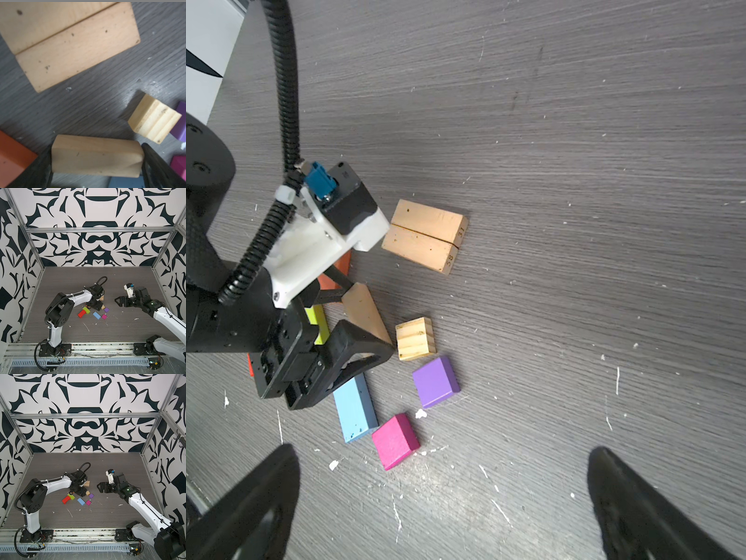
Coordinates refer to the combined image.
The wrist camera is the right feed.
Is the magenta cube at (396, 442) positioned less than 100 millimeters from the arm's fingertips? no
